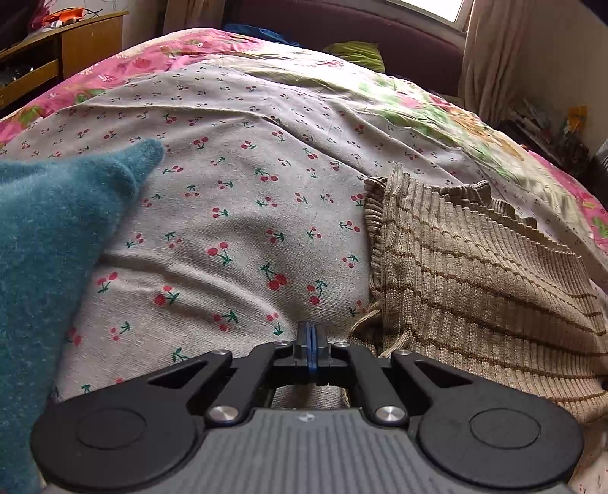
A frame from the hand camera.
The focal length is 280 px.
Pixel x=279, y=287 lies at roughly six inches from the camera.
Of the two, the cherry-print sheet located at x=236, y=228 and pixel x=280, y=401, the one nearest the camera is pixel x=280, y=401.
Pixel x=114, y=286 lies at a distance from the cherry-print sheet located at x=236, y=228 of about three inches.
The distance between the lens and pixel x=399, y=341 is six inches.
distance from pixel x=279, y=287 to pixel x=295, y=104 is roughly eleven inches
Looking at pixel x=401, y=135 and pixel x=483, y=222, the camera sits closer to pixel x=483, y=222.
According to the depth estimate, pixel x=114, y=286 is five inches from the camera.
